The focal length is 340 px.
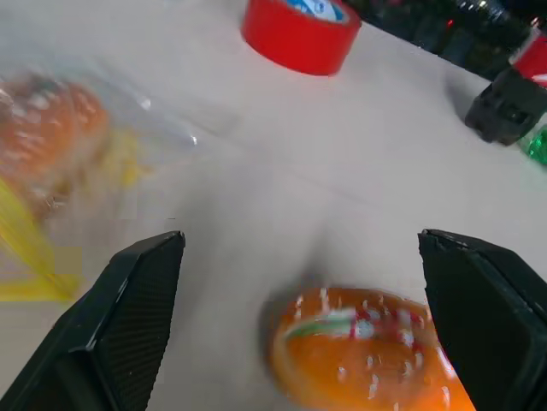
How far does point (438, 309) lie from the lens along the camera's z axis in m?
0.088

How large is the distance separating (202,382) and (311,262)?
7.9cm

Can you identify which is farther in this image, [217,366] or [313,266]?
[313,266]

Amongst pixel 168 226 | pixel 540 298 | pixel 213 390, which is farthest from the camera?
pixel 168 226

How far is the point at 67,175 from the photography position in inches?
6.29

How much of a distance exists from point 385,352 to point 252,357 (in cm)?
5.1

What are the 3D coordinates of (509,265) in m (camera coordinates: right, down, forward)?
(0.050, 0.012, 0.068)

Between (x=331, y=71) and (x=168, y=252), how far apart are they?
0.998 feet

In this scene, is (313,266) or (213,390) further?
(313,266)

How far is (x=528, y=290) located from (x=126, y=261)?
79 millimetres

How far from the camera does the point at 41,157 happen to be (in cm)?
15.3

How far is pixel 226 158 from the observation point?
21.1 centimetres

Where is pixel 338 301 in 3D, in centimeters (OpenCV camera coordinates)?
(2.7, 3.6, 12.8)

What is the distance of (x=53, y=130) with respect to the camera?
0.162 metres

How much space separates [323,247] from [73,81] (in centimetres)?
18.7

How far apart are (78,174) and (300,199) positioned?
121 mm

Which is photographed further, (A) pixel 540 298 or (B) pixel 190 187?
(B) pixel 190 187

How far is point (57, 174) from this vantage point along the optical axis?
0.156 metres

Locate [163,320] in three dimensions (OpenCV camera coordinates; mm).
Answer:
(-26, 28, 82)

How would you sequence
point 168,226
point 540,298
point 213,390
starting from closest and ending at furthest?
point 540,298, point 213,390, point 168,226

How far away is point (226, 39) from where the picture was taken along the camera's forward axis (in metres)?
0.339

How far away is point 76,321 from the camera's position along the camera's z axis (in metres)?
0.059

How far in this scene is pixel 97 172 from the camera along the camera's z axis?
17.1 cm
